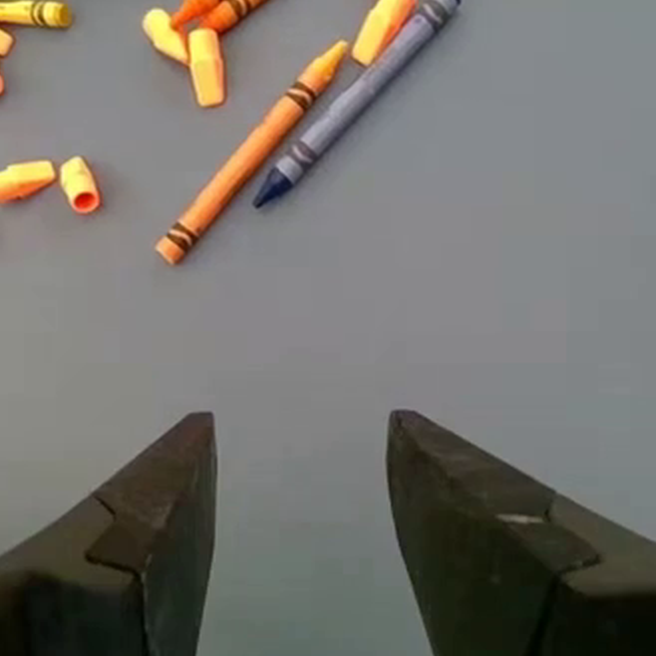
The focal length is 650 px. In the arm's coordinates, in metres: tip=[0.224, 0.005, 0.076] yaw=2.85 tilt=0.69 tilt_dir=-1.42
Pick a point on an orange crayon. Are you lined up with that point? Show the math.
Orange crayon: at (252, 156)
Spot straight below the gripper: (378, 470)
Gap right in the image ≈ -0.035 m
Gap up in the image ≈ 0.102 m
Image right, in the arm's axes = (cos(yaw), sin(yaw)) = (cos(2.85), sin(2.85)) = (-0.958, 0.287)
Image up, in the arm's axes = (-sin(yaw), cos(yaw)) = (-0.287, -0.958)
Move = gap right · image right + gap up · image up = -0.035 · (-0.958, 0.287) + 0.102 · (-0.287, -0.958) = (0.004, -0.108) m
Goal = tip + move = (0.224, 0.005) + (0.004, -0.108) = (0.228, -0.103) m
Length of the move = √(0.004² + (-0.108)²) = 0.108 m
Lined up (within 0.02 m)? 0.108 ≥ 0.02, so no
